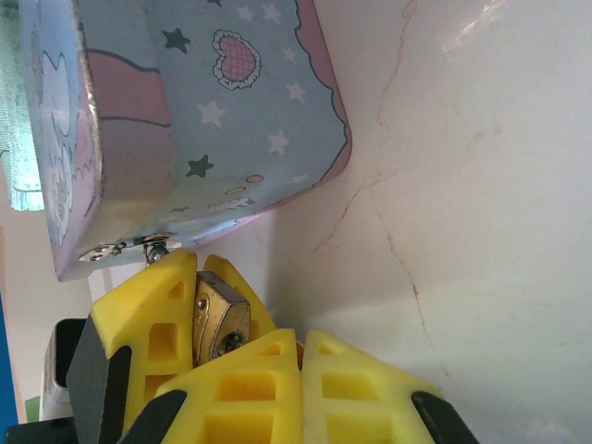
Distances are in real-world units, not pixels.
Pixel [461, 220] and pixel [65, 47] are 0.102 m apart.
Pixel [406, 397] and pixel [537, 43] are 0.073 m apart.
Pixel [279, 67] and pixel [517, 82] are 0.061 m apart.
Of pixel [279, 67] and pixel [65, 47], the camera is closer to pixel [65, 47].
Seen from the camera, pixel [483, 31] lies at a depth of 0.080 m.
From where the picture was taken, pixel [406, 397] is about 0.062 m away.
